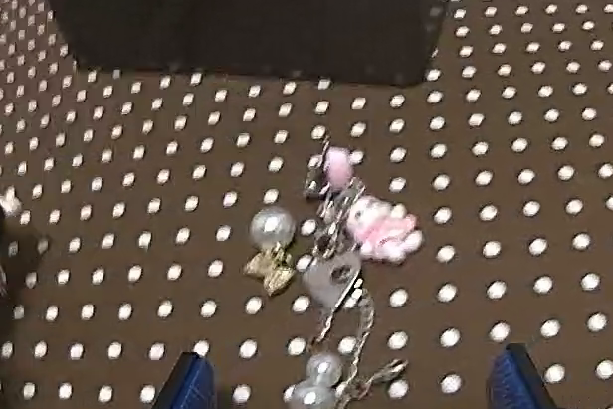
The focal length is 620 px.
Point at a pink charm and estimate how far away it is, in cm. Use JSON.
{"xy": [383, 227], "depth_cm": 15.6}
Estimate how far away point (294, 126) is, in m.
0.19
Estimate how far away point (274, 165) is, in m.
0.18
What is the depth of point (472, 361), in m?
0.14
